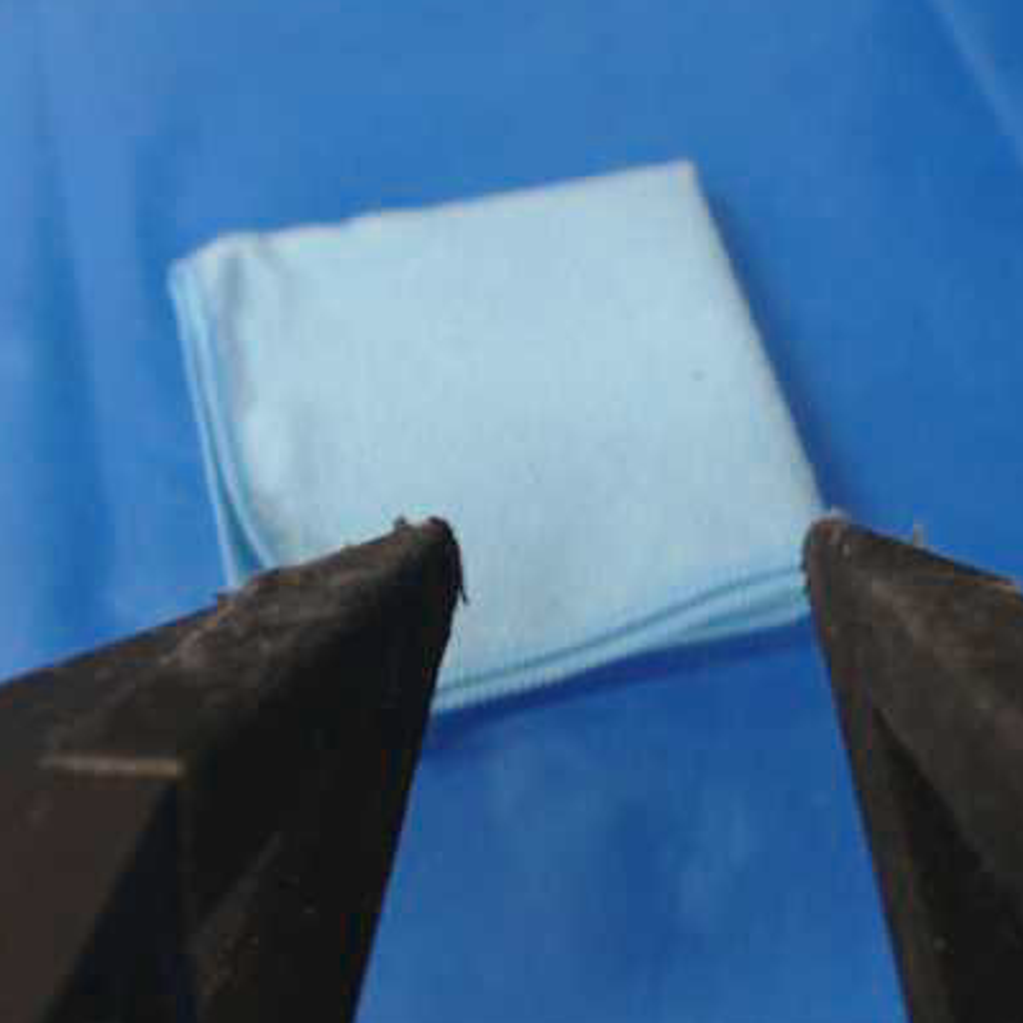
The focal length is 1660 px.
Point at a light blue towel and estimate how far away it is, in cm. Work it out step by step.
Position in the image: (528, 367)
Endpoints: (217, 496), (776, 386)
Span in the image = sqrt((776 - 217)^2 + (496 - 386)^2) = 570 px
True span ≈ 14.4 cm
Depth = focal length * true span / span in the image = 1660 * 14.4 / 570 = 41.9 cm
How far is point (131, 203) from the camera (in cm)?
49.2
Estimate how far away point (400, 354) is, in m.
0.434
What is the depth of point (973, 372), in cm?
44.4
